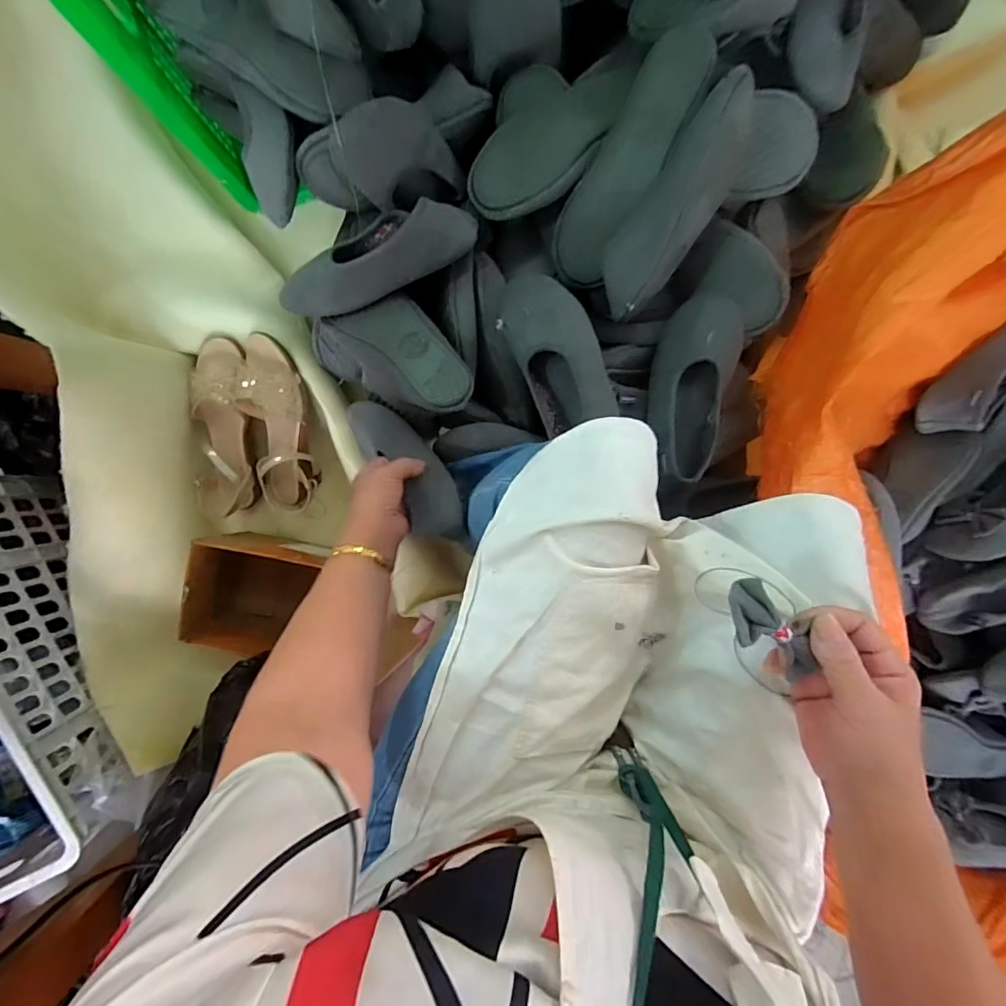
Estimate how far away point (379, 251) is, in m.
0.55
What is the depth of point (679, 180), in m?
0.51
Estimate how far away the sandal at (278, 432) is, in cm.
73.0
